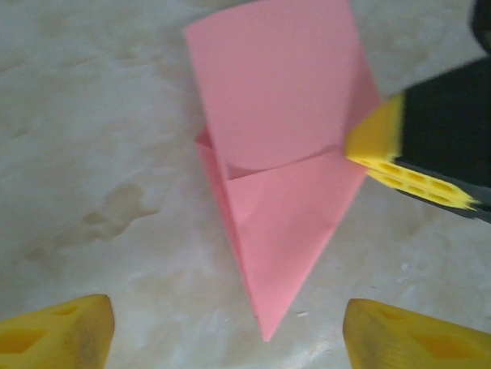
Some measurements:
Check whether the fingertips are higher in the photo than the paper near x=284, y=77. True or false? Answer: False
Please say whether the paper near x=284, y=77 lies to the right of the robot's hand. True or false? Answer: True
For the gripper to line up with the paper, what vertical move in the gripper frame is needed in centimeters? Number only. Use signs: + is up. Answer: 5.3
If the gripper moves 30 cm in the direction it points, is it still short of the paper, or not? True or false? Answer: False
